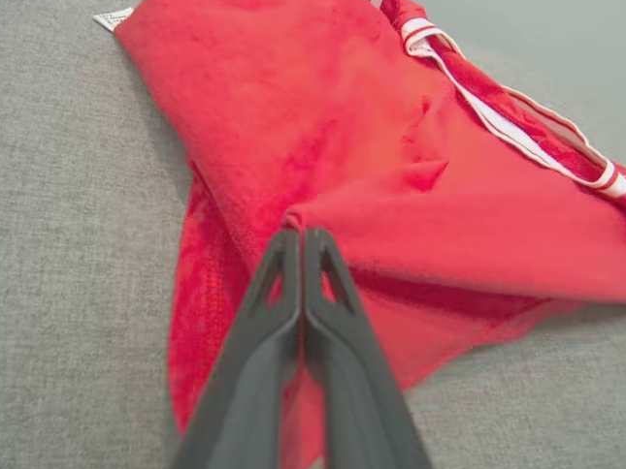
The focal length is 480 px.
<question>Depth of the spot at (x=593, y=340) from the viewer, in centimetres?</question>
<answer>23.2 cm</answer>
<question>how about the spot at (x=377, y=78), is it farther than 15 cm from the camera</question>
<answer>yes</answer>
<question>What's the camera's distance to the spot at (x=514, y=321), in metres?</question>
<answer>0.218 m</answer>
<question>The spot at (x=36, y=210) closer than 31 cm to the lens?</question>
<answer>yes</answer>
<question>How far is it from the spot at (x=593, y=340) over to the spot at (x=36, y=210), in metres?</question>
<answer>0.247 m</answer>
